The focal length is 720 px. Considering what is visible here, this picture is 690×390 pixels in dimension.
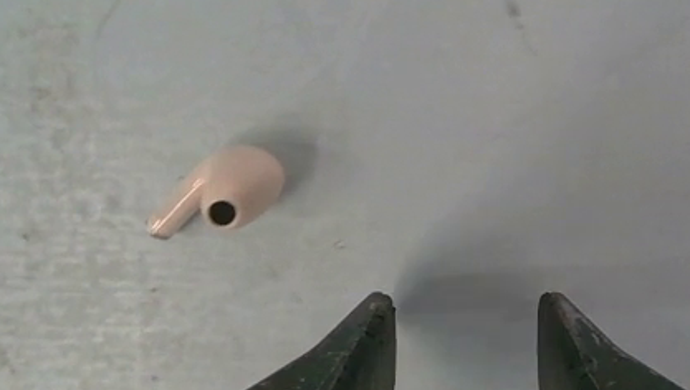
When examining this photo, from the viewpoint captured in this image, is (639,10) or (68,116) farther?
(68,116)

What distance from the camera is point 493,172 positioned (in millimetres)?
145

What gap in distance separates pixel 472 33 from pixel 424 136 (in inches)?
0.89

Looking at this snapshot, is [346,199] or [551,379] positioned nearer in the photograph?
[551,379]

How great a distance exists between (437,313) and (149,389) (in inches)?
2.69

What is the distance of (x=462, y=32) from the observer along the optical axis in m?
0.140

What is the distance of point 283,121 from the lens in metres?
0.150

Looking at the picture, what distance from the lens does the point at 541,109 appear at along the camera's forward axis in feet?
0.460

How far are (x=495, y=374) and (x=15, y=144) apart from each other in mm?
113

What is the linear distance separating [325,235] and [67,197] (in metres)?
0.055

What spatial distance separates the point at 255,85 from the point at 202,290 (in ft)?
0.152

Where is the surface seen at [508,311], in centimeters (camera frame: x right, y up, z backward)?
(3.6, -2.5, -15.1)

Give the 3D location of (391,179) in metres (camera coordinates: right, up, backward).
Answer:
(0.010, 0.003, -0.149)

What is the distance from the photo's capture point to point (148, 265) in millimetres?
162

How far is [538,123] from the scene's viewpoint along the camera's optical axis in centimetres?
14.1

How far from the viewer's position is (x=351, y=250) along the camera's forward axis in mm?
154

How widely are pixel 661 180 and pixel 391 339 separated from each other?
64mm

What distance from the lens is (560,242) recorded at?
0.145m

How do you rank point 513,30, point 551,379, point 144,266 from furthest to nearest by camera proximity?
1. point 144,266
2. point 513,30
3. point 551,379

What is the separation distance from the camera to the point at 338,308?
0.157 m

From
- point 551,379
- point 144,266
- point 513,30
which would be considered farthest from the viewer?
point 144,266

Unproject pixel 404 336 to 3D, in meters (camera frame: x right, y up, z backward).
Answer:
(0.013, -0.031, -0.156)

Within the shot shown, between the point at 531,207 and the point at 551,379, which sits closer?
the point at 551,379
